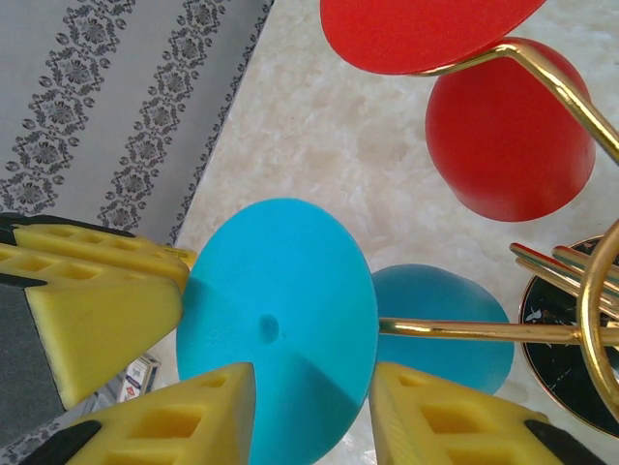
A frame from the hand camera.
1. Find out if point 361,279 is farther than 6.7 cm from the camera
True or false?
true
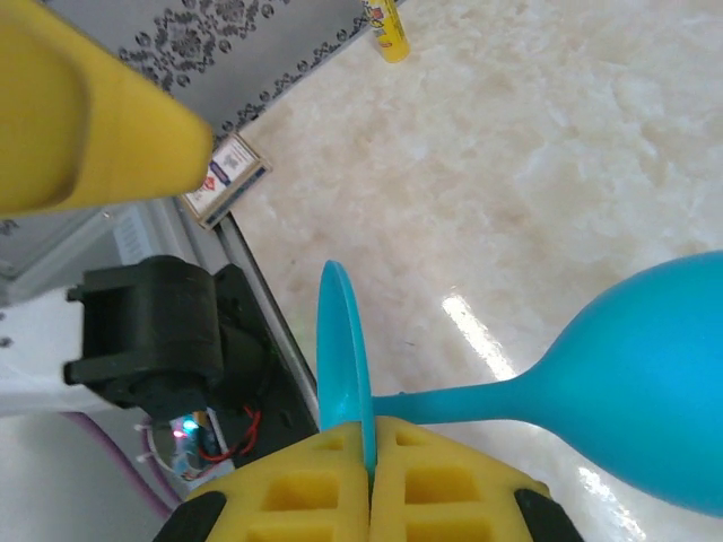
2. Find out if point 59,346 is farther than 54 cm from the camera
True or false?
false
